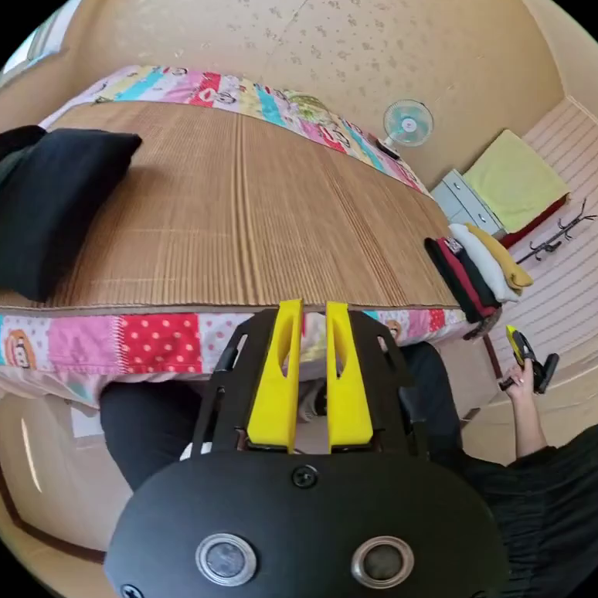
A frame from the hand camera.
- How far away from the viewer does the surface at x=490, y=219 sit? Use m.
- 1.496 meters
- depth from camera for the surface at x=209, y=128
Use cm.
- 50.5 centimeters
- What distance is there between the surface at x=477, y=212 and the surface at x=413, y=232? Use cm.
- 168.6 centimeters
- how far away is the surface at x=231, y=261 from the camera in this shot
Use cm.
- 32.7 centimeters
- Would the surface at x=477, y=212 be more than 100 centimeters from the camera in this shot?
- Yep
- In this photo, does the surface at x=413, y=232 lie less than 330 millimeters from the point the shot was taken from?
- Nope
